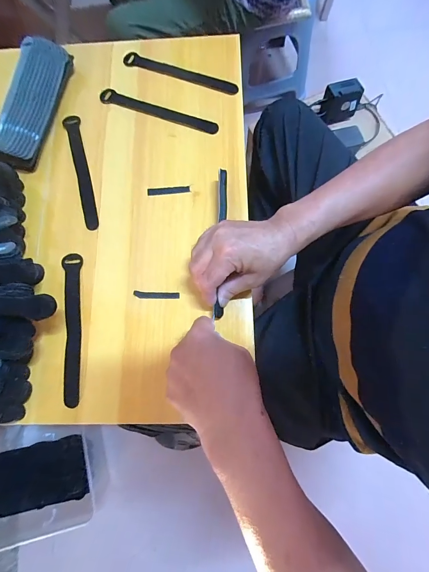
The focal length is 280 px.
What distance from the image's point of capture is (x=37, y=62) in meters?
0.43

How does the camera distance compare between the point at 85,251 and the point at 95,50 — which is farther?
the point at 95,50

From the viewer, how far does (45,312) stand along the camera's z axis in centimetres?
32.8

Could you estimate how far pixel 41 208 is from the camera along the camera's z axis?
41.6 cm

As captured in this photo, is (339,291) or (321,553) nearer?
(321,553)

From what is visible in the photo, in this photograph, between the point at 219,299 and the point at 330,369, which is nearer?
the point at 219,299

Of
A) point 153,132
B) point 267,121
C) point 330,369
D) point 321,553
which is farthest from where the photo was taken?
point 267,121

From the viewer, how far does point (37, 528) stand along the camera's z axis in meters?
0.73

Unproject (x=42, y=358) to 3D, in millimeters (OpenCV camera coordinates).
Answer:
(-221, 94, 368)

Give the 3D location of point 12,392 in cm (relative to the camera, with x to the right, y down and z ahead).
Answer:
(-23.4, 12.3, 33.0)

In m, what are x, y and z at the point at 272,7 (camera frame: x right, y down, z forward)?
(0.132, -0.628, 0.643)

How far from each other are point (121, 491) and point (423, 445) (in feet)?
2.60

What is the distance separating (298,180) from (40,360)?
0.54m

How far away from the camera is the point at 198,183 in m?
0.41

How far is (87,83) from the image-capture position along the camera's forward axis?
47.0 centimetres

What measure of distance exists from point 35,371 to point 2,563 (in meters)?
0.77

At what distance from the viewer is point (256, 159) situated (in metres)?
0.60

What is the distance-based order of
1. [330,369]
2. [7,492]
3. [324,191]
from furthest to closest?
[7,492], [330,369], [324,191]

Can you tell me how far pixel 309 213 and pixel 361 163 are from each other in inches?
3.45

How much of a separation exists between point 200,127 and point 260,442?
42.9 centimetres

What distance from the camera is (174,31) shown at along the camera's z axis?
63.5 centimetres

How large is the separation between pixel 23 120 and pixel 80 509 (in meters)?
0.91

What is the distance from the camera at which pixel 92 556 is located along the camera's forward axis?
700 mm
